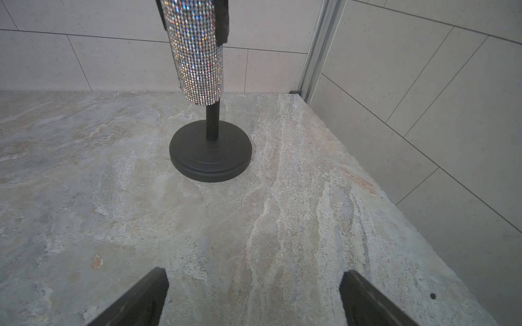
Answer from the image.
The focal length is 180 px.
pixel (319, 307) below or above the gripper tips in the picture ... below
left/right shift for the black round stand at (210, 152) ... 6.1 cm to the left
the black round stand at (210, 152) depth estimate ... 24.6 cm
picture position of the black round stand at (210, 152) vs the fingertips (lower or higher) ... higher
